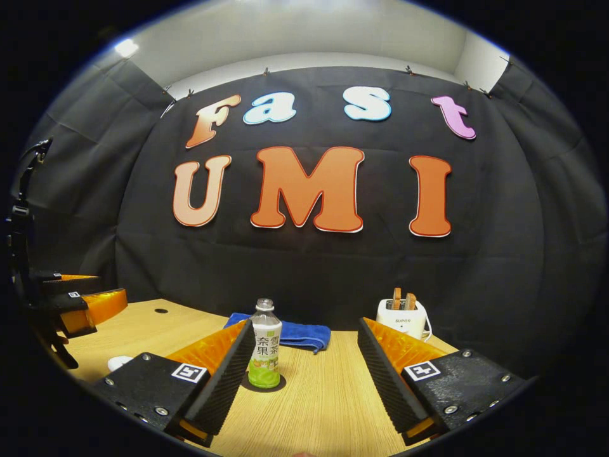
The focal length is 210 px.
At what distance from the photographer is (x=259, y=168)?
63.9 cm

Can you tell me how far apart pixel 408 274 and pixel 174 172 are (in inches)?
38.93

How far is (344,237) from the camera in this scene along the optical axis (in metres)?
0.557

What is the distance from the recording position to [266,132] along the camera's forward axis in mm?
678

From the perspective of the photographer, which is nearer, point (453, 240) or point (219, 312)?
point (453, 240)

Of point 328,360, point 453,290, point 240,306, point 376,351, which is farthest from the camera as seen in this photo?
point 240,306

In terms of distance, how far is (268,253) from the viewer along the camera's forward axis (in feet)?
1.955

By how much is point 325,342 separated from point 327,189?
1.563 ft

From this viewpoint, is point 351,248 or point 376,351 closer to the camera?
point 376,351

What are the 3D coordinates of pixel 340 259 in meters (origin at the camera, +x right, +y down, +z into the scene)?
(0.102, 0.097, 0.555)

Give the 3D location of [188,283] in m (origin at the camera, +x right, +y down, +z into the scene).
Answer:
(-0.432, 0.229, 0.645)

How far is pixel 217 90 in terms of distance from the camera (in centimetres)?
84.5

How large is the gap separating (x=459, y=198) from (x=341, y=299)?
511mm

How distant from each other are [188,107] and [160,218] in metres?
0.791

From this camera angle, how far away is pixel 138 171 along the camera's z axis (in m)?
0.775

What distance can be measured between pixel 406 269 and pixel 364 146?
44.3 centimetres

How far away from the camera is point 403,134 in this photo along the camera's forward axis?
567 mm

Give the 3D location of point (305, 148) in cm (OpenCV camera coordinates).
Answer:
(0.3, -30.0, 62.4)

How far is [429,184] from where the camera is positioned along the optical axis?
519 millimetres

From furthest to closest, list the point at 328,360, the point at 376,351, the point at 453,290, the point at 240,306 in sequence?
the point at 240,306
the point at 453,290
the point at 328,360
the point at 376,351

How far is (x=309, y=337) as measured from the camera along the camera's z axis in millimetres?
450

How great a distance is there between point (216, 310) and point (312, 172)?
2.026 ft

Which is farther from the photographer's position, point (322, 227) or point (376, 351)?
point (322, 227)
